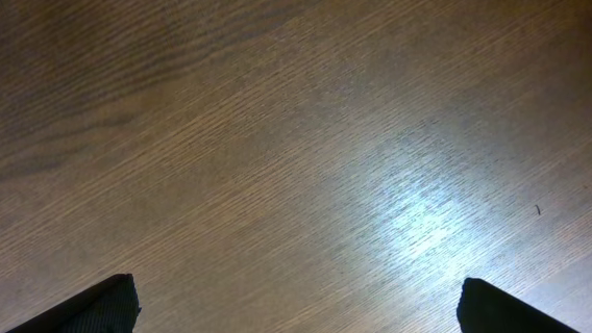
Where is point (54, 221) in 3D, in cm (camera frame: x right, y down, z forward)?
(-15.5, 3.5, 21.5)

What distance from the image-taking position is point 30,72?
0.19m

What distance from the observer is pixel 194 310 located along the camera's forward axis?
0.803 ft

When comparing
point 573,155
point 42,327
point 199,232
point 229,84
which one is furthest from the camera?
point 573,155

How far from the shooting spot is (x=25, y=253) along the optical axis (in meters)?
0.22

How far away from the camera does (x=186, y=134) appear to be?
8.39 inches

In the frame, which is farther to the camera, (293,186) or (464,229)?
(464,229)

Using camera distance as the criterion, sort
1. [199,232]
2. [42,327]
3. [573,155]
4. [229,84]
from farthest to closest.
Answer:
1. [573,155]
2. [199,232]
3. [229,84]
4. [42,327]

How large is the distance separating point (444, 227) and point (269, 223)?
0.13 meters

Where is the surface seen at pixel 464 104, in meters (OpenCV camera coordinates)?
(0.117, -0.043, 0.235)

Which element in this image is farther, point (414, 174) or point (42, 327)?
point (414, 174)

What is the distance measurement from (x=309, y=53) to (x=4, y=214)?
21.7 cm

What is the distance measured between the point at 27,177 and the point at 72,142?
0.119 feet

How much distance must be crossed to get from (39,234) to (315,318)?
20.1 centimetres

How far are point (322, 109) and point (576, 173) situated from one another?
0.21 m

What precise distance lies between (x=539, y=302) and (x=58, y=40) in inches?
15.98

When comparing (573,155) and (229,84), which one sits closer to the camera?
(229,84)

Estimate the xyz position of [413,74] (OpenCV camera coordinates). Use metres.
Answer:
(0.078, -0.061, 0.225)

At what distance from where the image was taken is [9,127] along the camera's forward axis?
19.8 cm

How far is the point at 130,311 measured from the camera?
9.2 cm

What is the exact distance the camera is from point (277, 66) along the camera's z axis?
0.693ft

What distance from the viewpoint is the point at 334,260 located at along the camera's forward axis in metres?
0.25

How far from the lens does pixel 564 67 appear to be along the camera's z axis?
23.9cm
